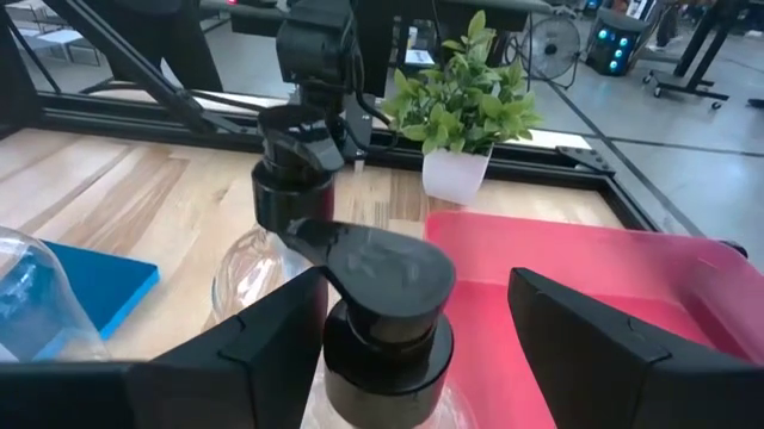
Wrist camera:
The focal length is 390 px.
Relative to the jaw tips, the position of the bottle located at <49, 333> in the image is lower.
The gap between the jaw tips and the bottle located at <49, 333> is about 17.4cm.
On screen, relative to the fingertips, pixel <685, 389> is lower.
